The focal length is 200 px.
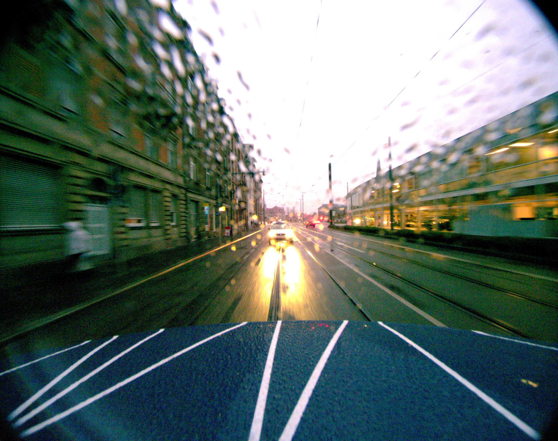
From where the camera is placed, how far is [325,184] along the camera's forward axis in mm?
22637

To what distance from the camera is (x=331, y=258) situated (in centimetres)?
841

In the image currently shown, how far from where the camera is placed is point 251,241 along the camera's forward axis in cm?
1726

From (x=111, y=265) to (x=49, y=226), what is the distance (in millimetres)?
2351

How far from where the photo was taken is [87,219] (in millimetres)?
7262

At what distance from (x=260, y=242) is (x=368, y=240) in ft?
27.2

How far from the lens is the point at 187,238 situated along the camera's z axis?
1406 cm

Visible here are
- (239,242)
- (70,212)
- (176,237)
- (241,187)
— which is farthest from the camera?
(241,187)

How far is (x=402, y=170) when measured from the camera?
20.9 m

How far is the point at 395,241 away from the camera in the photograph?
13693 mm

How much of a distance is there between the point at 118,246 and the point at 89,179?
8.99 feet

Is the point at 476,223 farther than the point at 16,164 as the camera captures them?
Yes

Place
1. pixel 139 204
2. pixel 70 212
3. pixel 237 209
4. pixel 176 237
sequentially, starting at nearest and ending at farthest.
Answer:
pixel 70 212, pixel 139 204, pixel 176 237, pixel 237 209

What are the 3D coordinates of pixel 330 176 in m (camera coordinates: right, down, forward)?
(9.80, -8.96, 38.47)

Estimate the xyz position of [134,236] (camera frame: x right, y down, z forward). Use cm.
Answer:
(-688, 66, 923)

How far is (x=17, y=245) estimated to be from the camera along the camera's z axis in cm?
518

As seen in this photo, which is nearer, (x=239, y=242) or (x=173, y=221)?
(x=173, y=221)

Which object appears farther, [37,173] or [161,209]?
[161,209]

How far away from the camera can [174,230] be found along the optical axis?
12.6m

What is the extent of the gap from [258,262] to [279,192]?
5094 centimetres

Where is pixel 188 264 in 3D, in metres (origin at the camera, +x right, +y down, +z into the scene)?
(-3.80, 1.73, 8.14)

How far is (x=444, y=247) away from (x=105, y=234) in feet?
51.0

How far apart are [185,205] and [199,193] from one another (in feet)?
7.55
